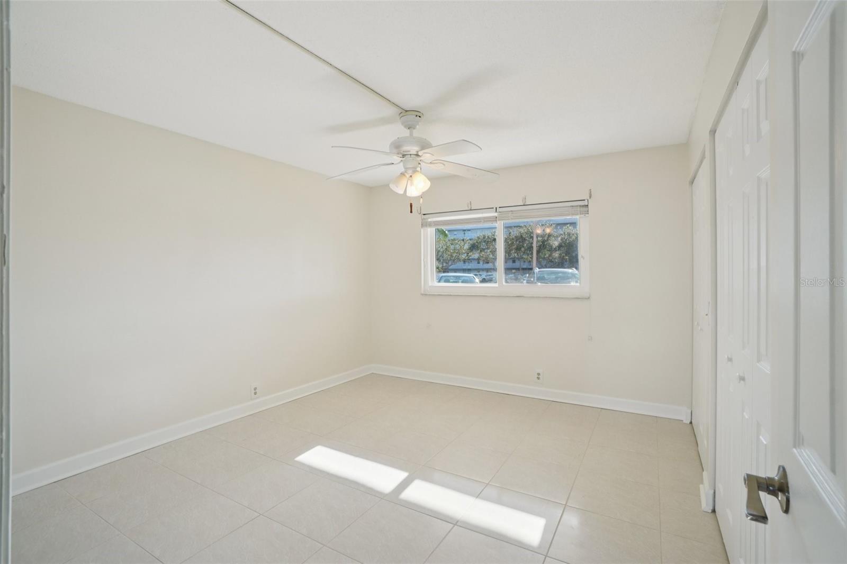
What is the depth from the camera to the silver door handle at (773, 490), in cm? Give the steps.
Edges: (783, 466), (749, 520)
Physical size across the line of sight ≈ 9.8 cm
Size in the image = sqrt((783 - 749)^2 + (520 - 466)^2) = 64 px
Focal length ≈ 380 px
Distance = focal length * physical size / size in the image = 380 * 9.8 / 64 = 58.2 cm
